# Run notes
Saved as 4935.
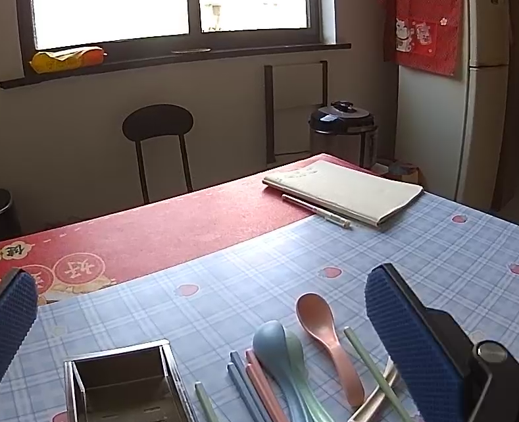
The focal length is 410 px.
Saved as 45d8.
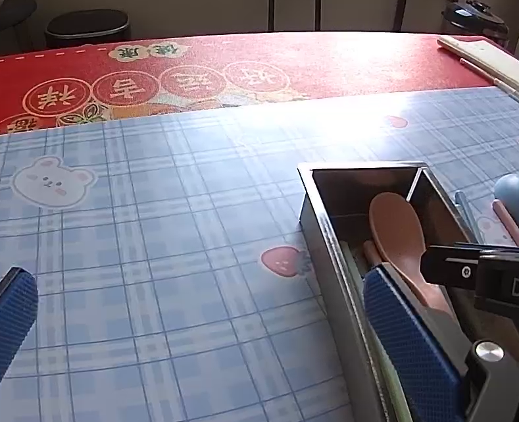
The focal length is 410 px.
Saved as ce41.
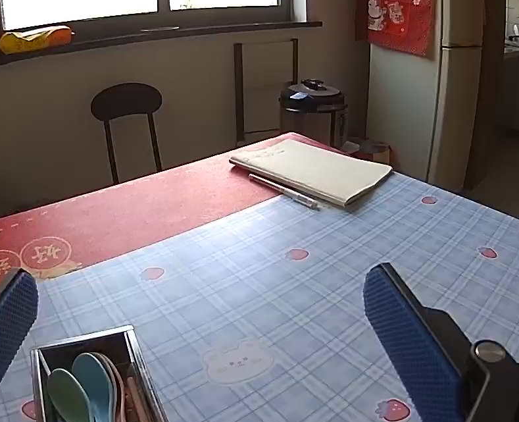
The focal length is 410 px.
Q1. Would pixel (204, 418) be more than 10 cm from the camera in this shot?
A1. yes

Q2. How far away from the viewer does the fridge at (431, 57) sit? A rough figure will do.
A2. 168 cm

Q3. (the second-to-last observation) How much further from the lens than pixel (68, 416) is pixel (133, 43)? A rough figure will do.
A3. 33 cm

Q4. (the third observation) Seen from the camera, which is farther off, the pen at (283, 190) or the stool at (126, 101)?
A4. the stool

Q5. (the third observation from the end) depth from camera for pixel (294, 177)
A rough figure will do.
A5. 78 cm

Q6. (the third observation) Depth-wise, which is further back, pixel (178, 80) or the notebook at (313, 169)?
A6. pixel (178, 80)

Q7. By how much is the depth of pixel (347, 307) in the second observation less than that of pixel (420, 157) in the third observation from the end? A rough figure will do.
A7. 182 cm

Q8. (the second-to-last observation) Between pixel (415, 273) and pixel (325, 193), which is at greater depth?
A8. pixel (325, 193)

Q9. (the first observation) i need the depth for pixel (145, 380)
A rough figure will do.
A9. 35 cm

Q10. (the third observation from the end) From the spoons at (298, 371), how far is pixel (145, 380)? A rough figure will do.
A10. 14 cm

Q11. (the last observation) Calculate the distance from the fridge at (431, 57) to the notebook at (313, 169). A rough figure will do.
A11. 135 cm

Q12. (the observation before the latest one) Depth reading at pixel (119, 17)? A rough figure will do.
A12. 97 cm

